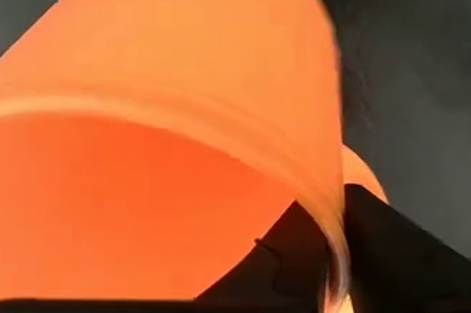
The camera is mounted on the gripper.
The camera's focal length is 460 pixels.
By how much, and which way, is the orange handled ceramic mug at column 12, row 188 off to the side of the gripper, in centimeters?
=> Left: 8.0 cm
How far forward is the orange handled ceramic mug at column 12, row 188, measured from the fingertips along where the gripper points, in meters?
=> 0.006 m
